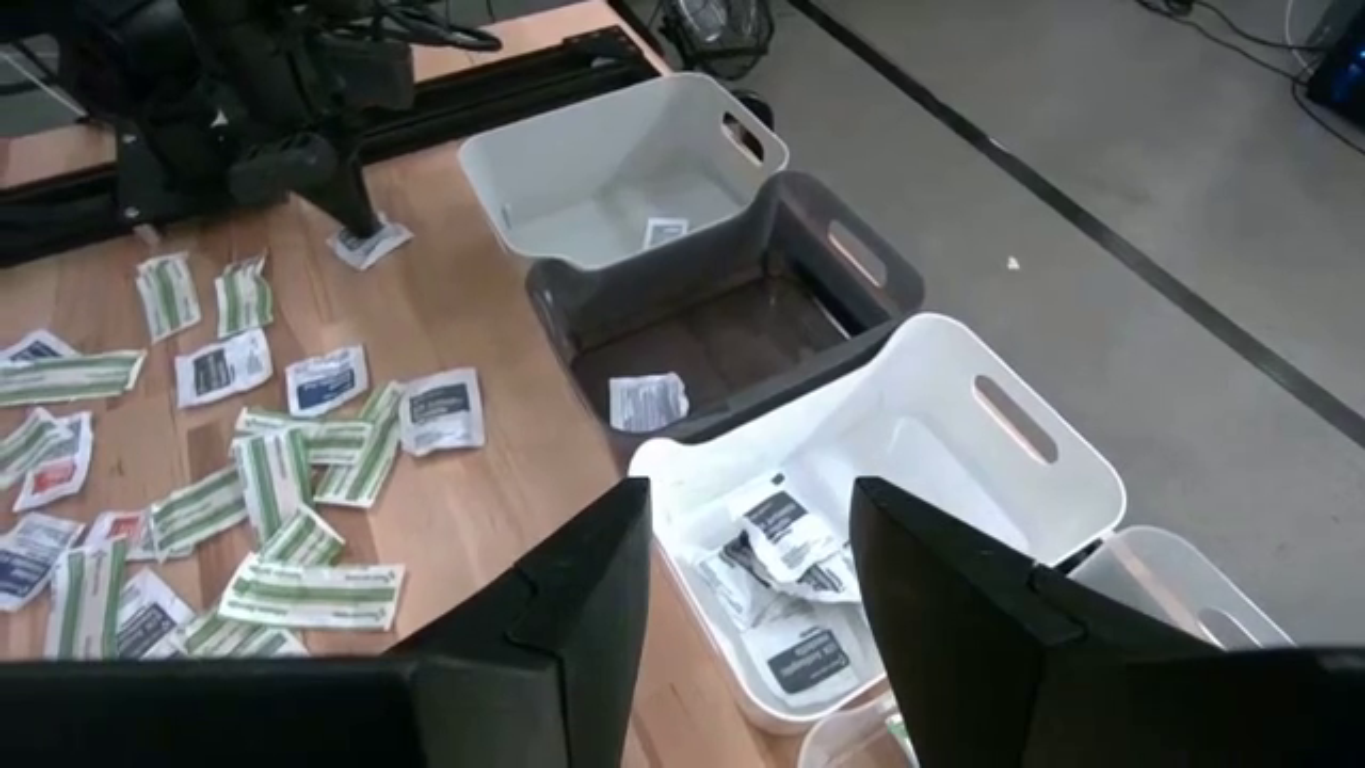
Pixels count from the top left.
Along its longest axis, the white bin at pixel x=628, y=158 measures 8.1 inches.
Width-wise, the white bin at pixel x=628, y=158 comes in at 3.8 inches.
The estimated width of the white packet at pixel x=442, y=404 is 1.9 inches.
